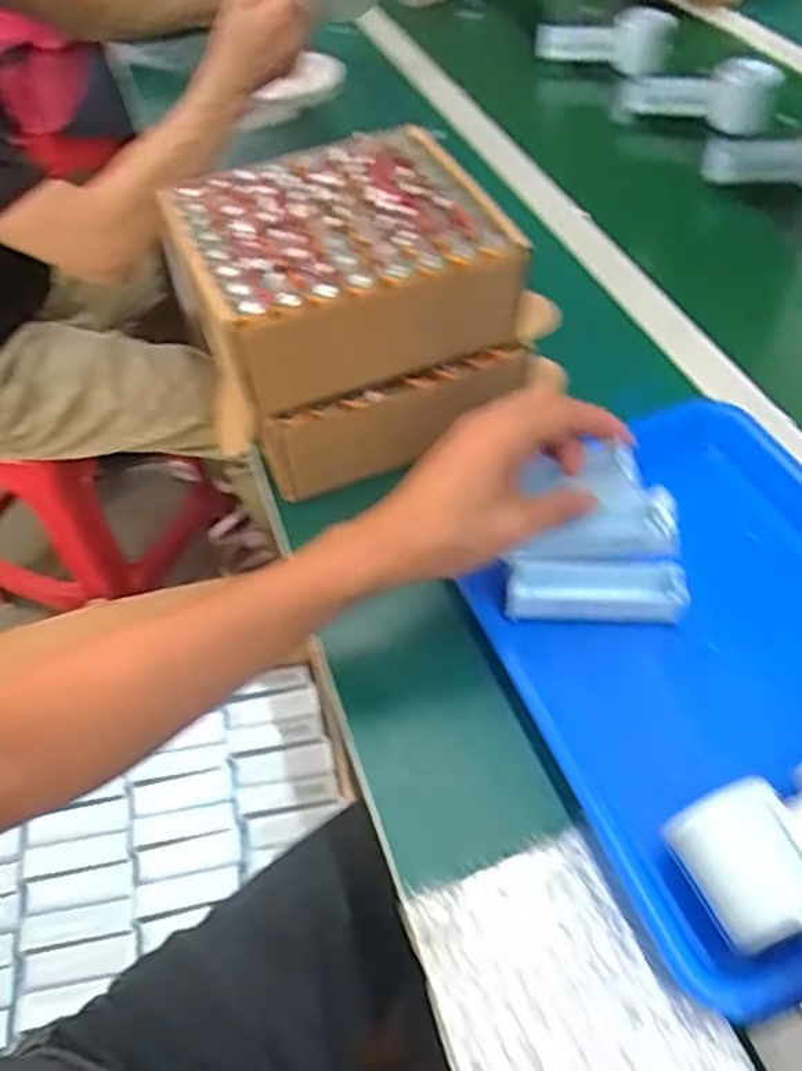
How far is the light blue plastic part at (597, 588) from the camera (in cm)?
47.4
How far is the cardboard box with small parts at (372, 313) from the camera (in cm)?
54.2
